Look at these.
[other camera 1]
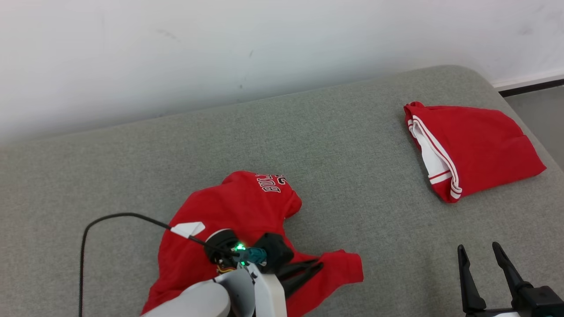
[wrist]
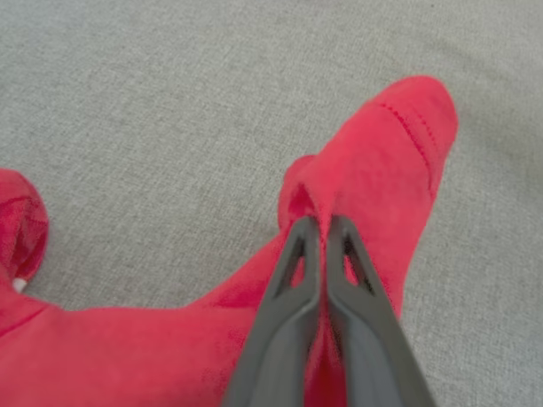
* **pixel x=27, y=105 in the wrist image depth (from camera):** 22.6 cm.
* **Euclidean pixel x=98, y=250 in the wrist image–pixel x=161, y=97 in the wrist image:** 9.2 cm.
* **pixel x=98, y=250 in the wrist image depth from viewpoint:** 17.7 cm.
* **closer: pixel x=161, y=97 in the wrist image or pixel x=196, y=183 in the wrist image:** Pixel x=196, y=183 in the wrist image.
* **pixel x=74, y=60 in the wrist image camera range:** 24.8 cm.
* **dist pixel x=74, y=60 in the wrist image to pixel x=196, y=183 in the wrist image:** 11.4 cm.
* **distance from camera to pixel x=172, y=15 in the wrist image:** 27.7 cm.
